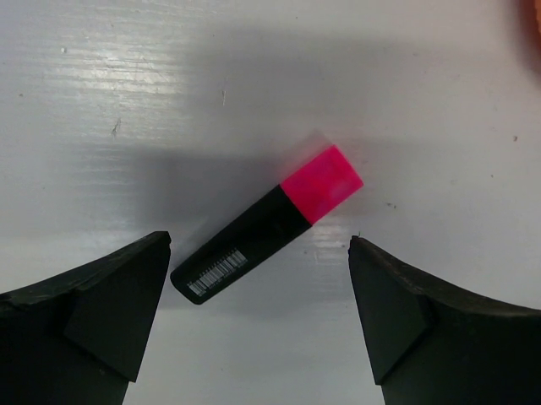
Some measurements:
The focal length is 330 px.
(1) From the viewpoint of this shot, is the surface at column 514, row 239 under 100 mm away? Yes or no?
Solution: No.
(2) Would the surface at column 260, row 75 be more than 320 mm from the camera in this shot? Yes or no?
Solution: No.
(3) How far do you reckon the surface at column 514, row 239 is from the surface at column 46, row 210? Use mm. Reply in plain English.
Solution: Going straight from the surface at column 514, row 239 to the surface at column 46, row 210 covers 260 mm.
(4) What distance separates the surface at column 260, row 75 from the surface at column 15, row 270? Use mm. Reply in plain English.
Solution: The actual distance between the surface at column 260, row 75 and the surface at column 15, row 270 is close to 150 mm.
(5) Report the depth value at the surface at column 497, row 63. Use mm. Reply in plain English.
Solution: The surface at column 497, row 63 sits 164 mm from the camera.
